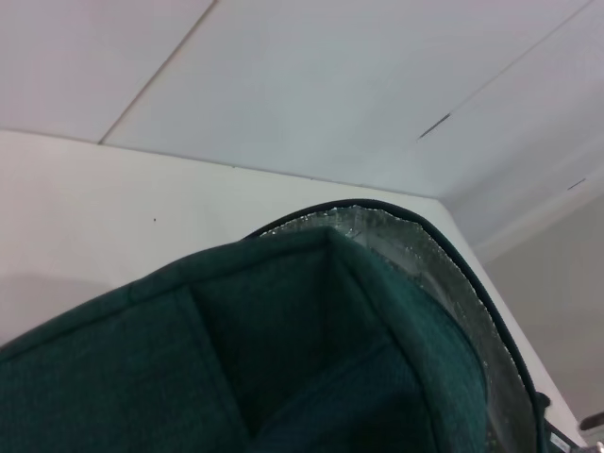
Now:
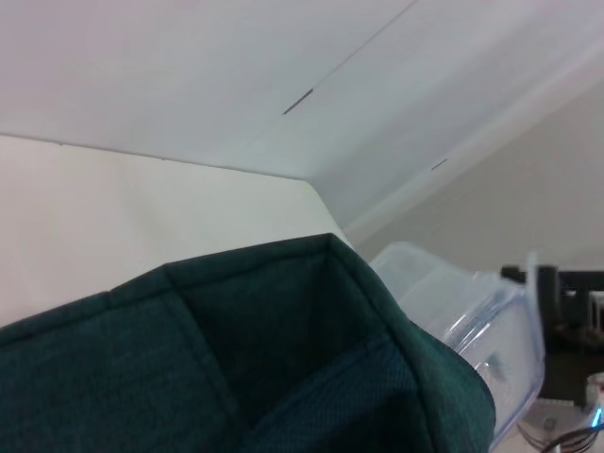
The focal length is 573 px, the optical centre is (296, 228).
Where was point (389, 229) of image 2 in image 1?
[520, 250]
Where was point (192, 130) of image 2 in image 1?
[337, 154]
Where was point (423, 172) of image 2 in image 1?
[559, 192]
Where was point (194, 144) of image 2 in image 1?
[338, 166]
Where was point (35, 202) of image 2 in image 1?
[217, 214]
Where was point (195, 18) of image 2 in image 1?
[351, 60]
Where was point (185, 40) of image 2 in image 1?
[340, 78]
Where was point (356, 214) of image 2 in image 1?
[485, 233]
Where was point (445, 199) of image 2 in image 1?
[584, 221]
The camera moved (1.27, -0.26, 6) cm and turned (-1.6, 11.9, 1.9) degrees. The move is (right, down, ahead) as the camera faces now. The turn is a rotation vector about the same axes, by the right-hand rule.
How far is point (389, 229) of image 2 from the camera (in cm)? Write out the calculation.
In image 1: (520, 250)
Lens distortion: small
Corrected for the turn = (520, 250) rotated by (1.6, -11.9, -1.9) degrees = (392, 228)
Parallax in x = 392 - 389 = 3 px, too small to triangulate
Estimated depth: about 142.3 cm
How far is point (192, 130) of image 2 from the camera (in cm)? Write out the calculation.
In image 1: (337, 154)
Lens distortion: small
Corrected for the turn = (337, 154) rotated by (1.6, -11.9, -1.9) degrees = (215, 138)
Parallax in x = 215 - 192 = 23 px
Pixels from centre = 215 - 296 = -81 px
Depth = (focal length * move right - pixels from centre * move ahead) / parallax = (573 * 1.27 - (-81) * 6) / 23 = (727.71 - (-486)) / 23 = 1213.71 / 23 = 52.8 cm
